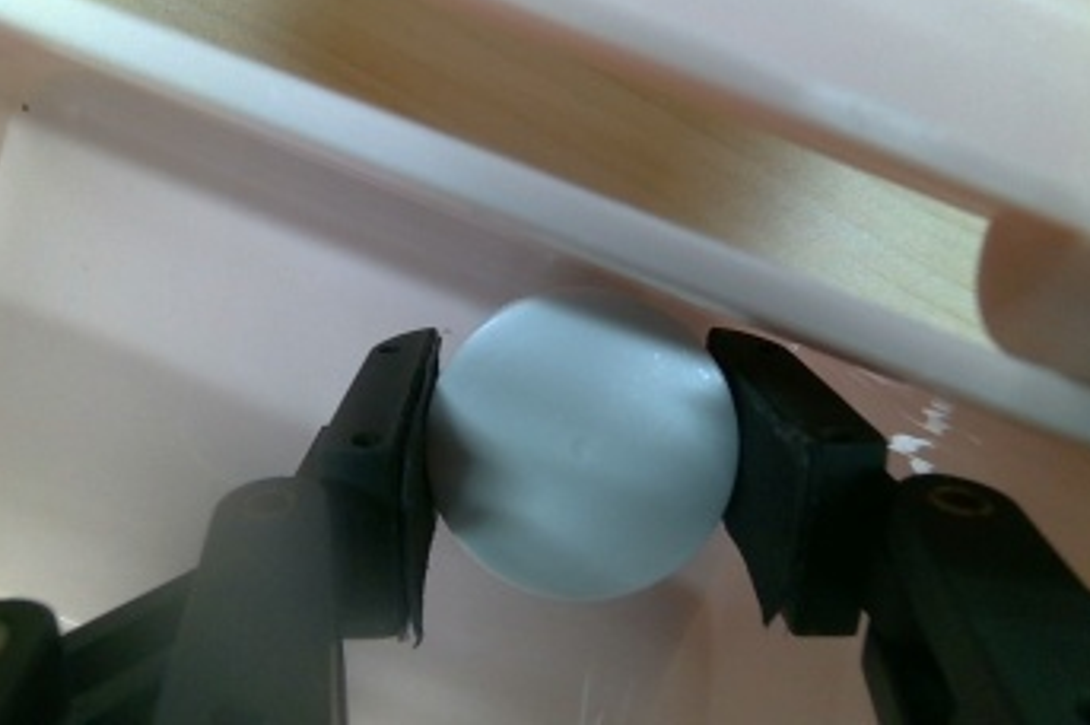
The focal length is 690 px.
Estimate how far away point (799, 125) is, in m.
0.16
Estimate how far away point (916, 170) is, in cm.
15.9
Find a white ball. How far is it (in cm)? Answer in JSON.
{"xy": [583, 443], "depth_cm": 8.7}
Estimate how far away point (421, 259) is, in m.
0.17
